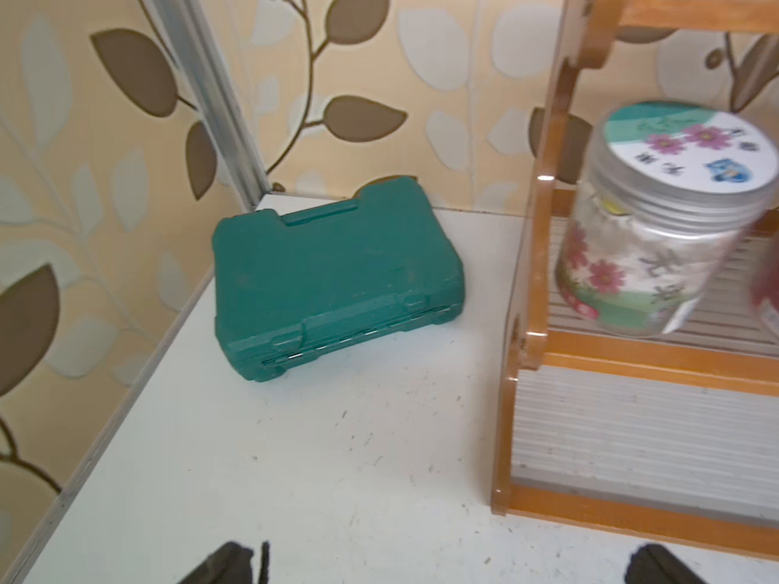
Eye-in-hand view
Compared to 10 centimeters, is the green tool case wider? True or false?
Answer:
True
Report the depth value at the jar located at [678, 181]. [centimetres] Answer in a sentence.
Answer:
In this image, the depth of the jar located at [678, 181] is roughly 16.3 centimeters.
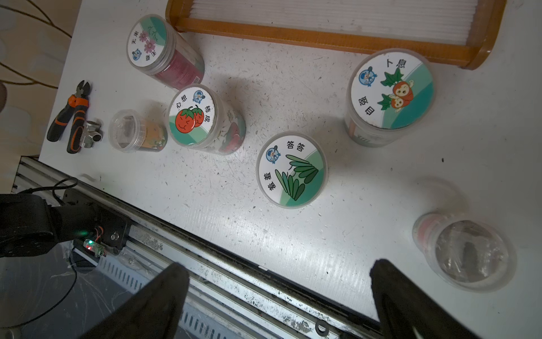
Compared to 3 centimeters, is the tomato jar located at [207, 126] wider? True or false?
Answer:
True
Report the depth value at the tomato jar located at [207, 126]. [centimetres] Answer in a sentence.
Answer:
In this image, the depth of the tomato jar located at [207, 126] is roughly 25.0 centimeters.
